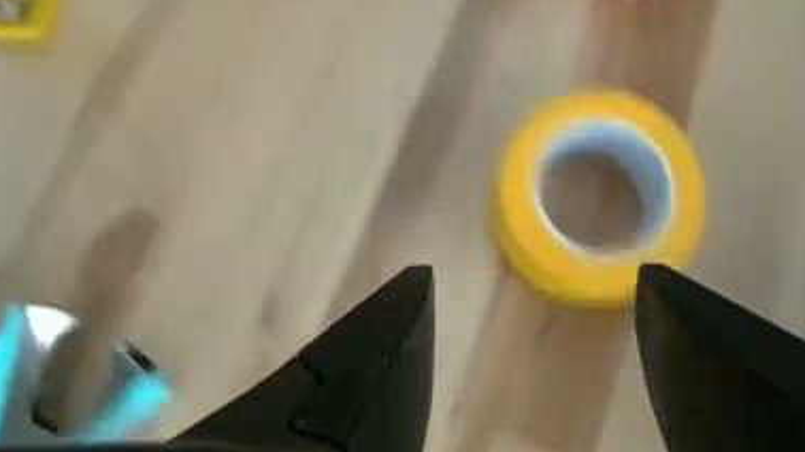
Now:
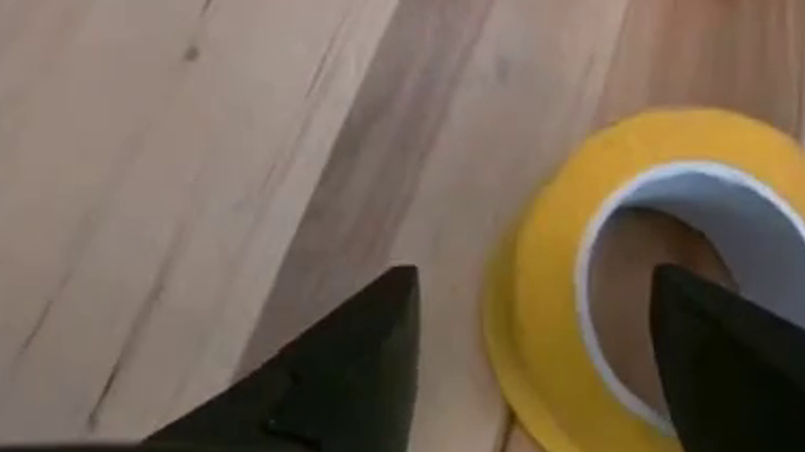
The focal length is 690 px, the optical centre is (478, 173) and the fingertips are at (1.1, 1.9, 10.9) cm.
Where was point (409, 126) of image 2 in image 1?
[450, 108]
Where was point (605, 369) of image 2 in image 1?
[556, 233]
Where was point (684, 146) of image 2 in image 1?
[600, 112]
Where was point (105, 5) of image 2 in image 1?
[284, 49]
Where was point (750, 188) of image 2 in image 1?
[638, 137]
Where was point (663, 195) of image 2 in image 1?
[595, 141]
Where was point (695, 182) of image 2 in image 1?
[609, 133]
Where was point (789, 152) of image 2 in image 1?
[658, 116]
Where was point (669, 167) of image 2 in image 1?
[591, 123]
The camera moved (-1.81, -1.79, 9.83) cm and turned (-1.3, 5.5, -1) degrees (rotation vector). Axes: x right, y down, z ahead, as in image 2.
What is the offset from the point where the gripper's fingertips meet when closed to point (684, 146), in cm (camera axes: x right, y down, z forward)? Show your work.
In image 1: (600, 112)
Lens distortion: small
Corrected for the turn = (600, 112) rotated by (1.3, -5.5, 1) degrees = (534, 99)
Disparity in x = 534 - 684 = -150 px
Pixels from centre = 534 - 478 = 56 px
Depth = (focal length * move right - pixels from centre * move ahead) / disparity = (690 * (-1.81) - 56 * 9.83) / (-150) = (-1248.9 - 550.48) / (-150) = -1799.38 / (-150) = 12.0 cm
Right of the camera = (x - centre x) * depth / focal length = (684 - 478) * 12.0 / 690 = 3.6 cm
Down from the camera = (y - centre y) * depth / focal length = (146 - 173) * 12.0 / 690 = -0.5 cm
From the fingertips = (right, down, depth) - fingertips = (3.6, -0.5, 12.0) - (1.1, 1.9, 10.9) = (2.5, -2.4, 1.1) cm
If I closed now, would that point be between the fingertips? no
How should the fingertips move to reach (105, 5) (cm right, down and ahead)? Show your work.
In image 1: (284, 49)
Lens distortion: small
Corrected for the turn = (284, 49) rotated by (1.3, -5.5, 1) degrees = (212, 24)
Disparity in x = 212 - 105 = 107 px
Pixels from centre = 212 - 478 = -266 px
Depth = (focal length * move right - pixels from centre * move ahead) / disparity = (690 * (-1.81) - (-266) * 9.83) / 107 = (-1248.9 - (-2614.78)) / 107 = 1365.88 / 107 = 12.8 cm
Right of the camera = (x - centre x) * depth / focal length = (105 - 478) * 12.8 / 690 = -6.9 cm
Down from the camera = (y - centre y) * depth / focal length = (5 - 173) * 12.8 / 690 = -3.1 cm
From the fingertips = (right, down, depth) - fingertips = (-6.9, -3.1, 12.8) - (1.1, 1.9, 10.9) = (-8.0, -5.0, 1.9) cm
If I closed now, would that point be between the fingertips? no
